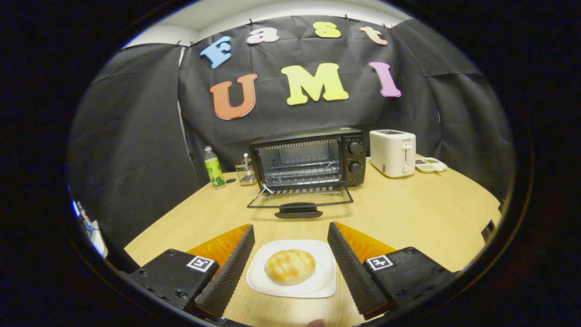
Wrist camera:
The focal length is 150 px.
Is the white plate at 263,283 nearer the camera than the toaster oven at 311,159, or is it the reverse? the white plate
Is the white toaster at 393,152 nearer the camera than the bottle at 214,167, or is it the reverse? the white toaster
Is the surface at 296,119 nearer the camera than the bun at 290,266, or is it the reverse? the bun at 290,266
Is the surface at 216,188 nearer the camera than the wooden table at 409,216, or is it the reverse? the wooden table at 409,216
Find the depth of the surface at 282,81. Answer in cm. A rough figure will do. ~76 cm
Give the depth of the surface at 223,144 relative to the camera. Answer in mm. ~848 mm
